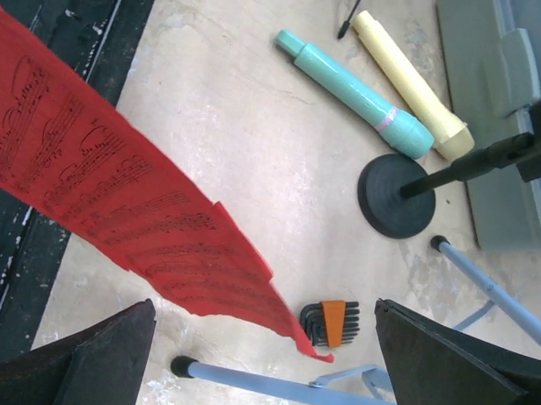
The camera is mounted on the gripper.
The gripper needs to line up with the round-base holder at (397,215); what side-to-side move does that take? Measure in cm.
16.0 cm to the right to line up with the round-base holder at (397,215).
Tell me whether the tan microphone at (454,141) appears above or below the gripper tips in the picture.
The tan microphone at (454,141) appears above the gripper tips in the picture.
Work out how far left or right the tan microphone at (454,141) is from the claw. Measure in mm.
About 244 mm to the right.
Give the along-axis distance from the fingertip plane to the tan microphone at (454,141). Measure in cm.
About 34.1 cm, forward only.
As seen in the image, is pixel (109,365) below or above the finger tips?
Pixel (109,365) appears below the finger tips in the image.
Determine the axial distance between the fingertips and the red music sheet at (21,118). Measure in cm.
8.1 cm forward.
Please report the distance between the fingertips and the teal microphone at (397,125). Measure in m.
Around 0.390 m to the teal microphone at (397,125).
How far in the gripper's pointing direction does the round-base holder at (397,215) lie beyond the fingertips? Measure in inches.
Still 10.3 in.
